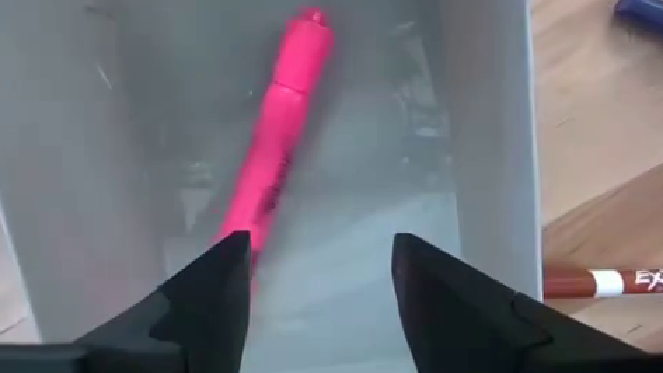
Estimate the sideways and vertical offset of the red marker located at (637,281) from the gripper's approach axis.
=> It's 13.2 cm right and 4.7 cm down in the gripper's frame.
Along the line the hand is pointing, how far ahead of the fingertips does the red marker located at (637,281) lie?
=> About 6.2 cm, forward only.
